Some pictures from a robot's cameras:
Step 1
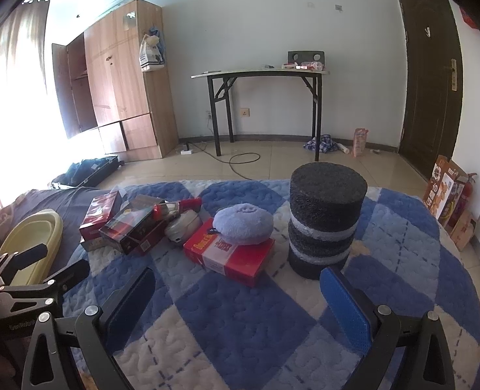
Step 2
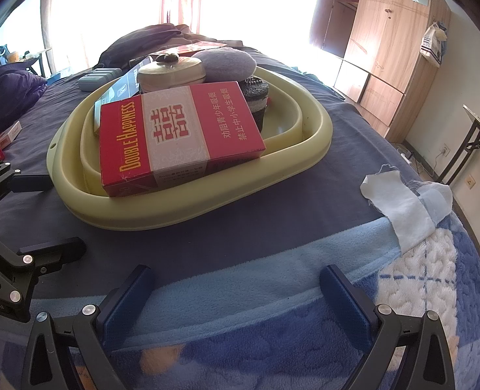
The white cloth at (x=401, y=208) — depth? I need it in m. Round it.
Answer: 0.16 meters
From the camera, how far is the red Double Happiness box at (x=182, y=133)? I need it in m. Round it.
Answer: 0.11 meters
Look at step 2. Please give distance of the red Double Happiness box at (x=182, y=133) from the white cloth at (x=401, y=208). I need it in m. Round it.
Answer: 0.21 meters
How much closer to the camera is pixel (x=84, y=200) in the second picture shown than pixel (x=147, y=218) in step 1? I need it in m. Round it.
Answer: 0.11 meters
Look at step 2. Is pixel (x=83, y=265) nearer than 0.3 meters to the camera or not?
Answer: yes
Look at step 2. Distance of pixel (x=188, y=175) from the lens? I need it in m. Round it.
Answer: 0.11 meters
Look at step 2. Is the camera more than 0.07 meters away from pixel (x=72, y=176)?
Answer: yes
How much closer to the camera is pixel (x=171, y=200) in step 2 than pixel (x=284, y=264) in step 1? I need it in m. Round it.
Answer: 0.09 meters
